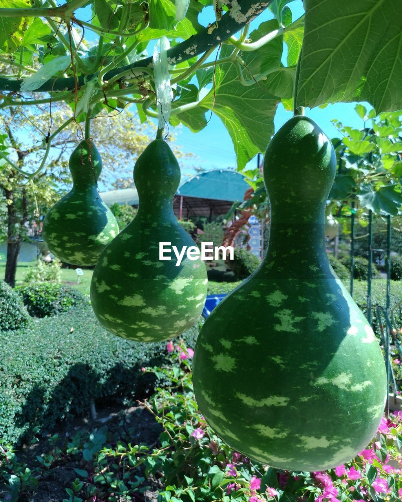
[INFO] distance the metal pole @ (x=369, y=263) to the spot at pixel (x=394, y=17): 233 cm.
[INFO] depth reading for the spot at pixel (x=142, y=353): 377 cm.
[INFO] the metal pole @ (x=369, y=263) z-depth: 340 cm.
